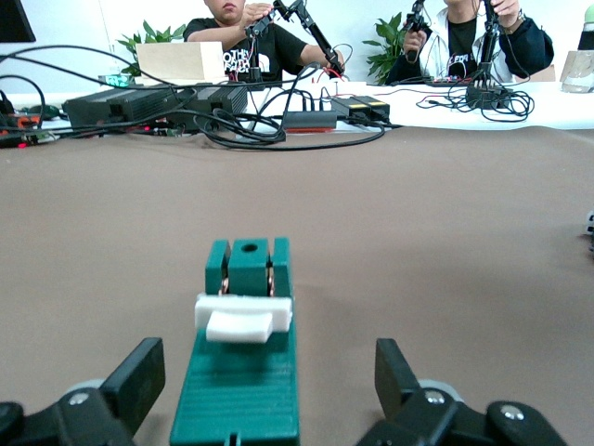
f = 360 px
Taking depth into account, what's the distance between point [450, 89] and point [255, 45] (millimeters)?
673

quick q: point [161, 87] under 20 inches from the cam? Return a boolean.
False

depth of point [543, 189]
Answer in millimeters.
368

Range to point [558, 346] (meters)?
0.186

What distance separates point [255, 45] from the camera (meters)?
1.254

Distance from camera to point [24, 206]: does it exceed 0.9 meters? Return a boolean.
False

